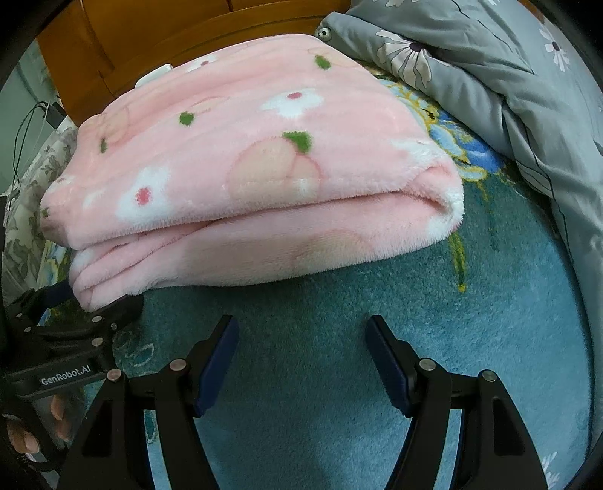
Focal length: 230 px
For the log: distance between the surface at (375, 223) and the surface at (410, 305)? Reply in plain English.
The estimated distance from the surface at (410, 305) to the surface at (375, 223) is 5.3 centimetres.
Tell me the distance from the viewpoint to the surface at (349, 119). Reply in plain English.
The distance from the camera to the surface at (349, 119) comes out to 10.0 centimetres.
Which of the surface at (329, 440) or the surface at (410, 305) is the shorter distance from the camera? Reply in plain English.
Of the two, the surface at (329, 440) and the surface at (410, 305), the one nearest the camera is the surface at (329, 440).
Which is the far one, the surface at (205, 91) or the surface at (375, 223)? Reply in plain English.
Measured from the camera, the farther of the surface at (205, 91) and the surface at (375, 223) is the surface at (205, 91).
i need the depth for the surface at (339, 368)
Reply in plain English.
From the viewpoint of this photo, the surface at (339, 368) is 11.0 centimetres away.
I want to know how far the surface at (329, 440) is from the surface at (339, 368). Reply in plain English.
distance from the surface at (329, 440) to the surface at (339, 368) is roughly 4.2 centimetres
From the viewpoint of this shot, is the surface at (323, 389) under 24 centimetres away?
Yes.
